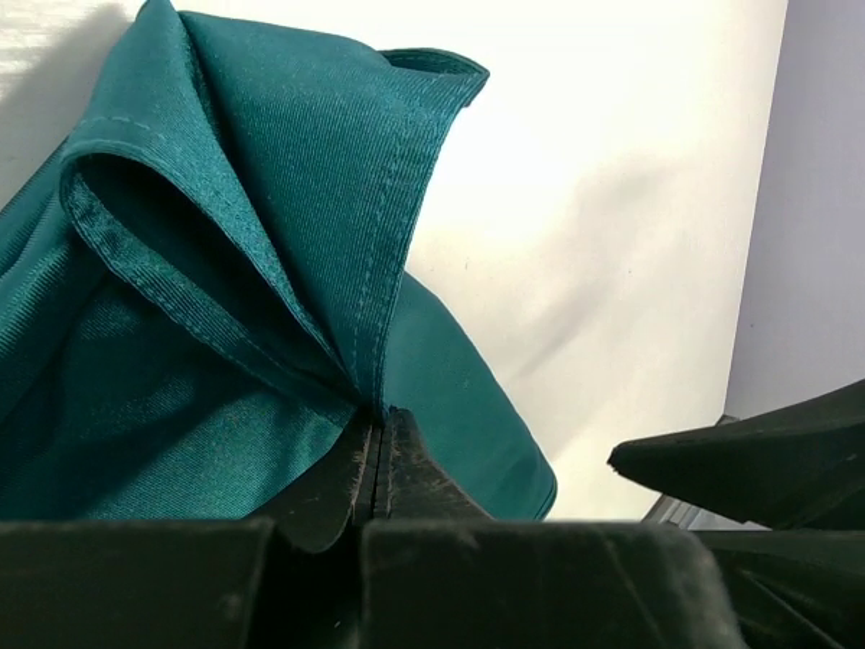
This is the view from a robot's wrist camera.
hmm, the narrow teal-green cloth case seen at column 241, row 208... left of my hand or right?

left

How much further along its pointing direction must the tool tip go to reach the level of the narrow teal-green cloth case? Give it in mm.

6

